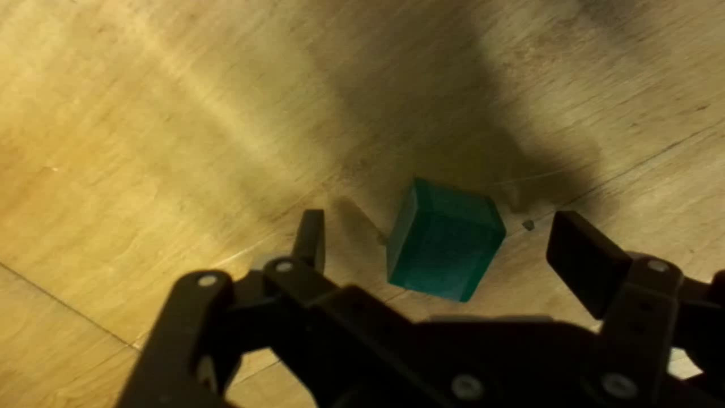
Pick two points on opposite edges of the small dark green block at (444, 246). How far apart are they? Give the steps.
Real size ≈ 4.5 cm
Endpoints: (431, 294), (460, 190)
Size in pixels = sqrt((460 - 431)^2 + (294 - 190)^2) = 108 px
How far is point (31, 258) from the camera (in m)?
0.214
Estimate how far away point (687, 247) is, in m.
0.191
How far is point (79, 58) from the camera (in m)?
0.165
